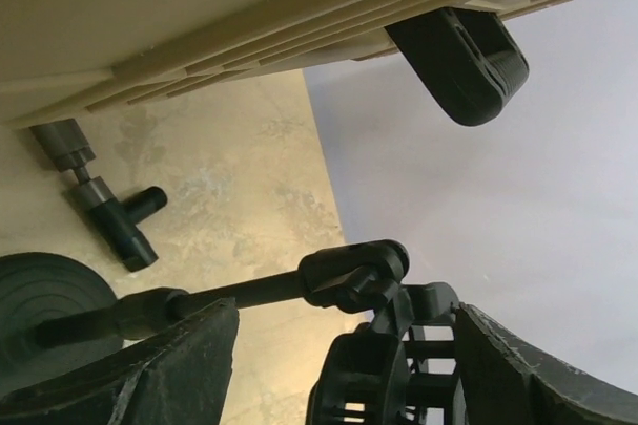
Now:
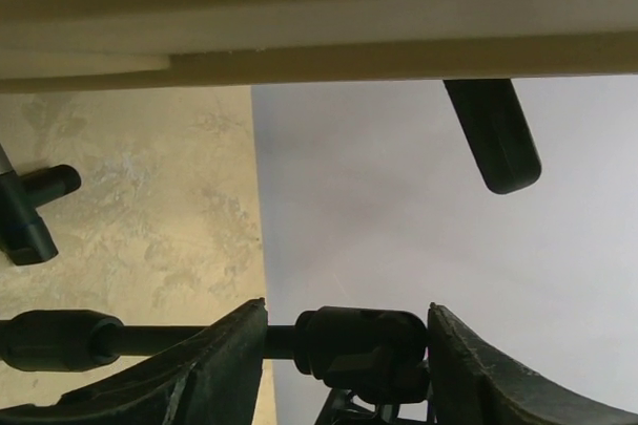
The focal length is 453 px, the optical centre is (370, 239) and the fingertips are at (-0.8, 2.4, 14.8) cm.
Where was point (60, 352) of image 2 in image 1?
[147, 320]
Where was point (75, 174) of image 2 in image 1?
[161, 193]
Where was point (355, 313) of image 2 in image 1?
[344, 248]
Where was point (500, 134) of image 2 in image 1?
[448, 68]
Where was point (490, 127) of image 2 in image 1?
[437, 64]
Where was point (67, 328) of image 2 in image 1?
[148, 303]
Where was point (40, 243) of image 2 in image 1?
[143, 252]
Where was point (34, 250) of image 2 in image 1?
[140, 257]
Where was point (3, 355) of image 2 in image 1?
[115, 329]
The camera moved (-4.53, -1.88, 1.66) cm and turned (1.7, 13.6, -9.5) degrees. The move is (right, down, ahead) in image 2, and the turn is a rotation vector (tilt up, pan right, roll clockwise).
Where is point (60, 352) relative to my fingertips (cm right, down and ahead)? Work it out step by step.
In image 1: (147, 320)
Lens distortion: small
Corrected for the turn = (147, 320) rotated by (-1.7, -13.6, 9.5) degrees = (-23, 294)
Shift in x = -23 - 60 = -83 px
Pixels from centre = -23 - 370 = -393 px
Depth = (focal length * move right - pixels from centre * move ahead) / shift = (453 * (-4.53) - (-393) * 1.66) / (-83) = (-2052.09 - (-652.38)) / (-83) = -1399.71 / (-83) = 16.9 cm
Right of the camera: about -11.7 cm
Down from the camera: about 4.3 cm
Offset = (right, down, depth) - fingertips = (-11.7, 4.3, 16.9) - (-0.8, 2.4, 14.8) = (-10.9, 1.9, 2.1) cm
Between the fingers? no
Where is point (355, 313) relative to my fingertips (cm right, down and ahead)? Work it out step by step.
In image 1: (344, 248)
Lens distortion: small
Corrected for the turn = (344, 248) rotated by (-1.7, -13.6, 9.5) degrees = (231, 248)
Shift in x = 231 - 355 = -124 px
Pixels from centre = 231 - 370 = -139 px
Depth = (focal length * move right - pixels from centre * move ahead) / shift = (453 * (-4.53) - (-139) * 1.66) / (-124) = (-2052.09 - (-230.74)) / (-124) = -1821.35 / (-124) = 14.7 cm
Right of the camera = (x - centre x) * depth / focal length = (355 - 370) * 14.7 / 453 = -0.5 cm
Down from the camera = (y - centre y) * depth / focal length = (313 - 239) * 14.7 / 453 = 2.4 cm
Offset = (right, down, depth) - fingertips = (-0.5, 2.4, 14.7) - (-0.8, 2.4, 14.8) = (0.3, 0.0, -0.1) cm
Between the fingers? yes
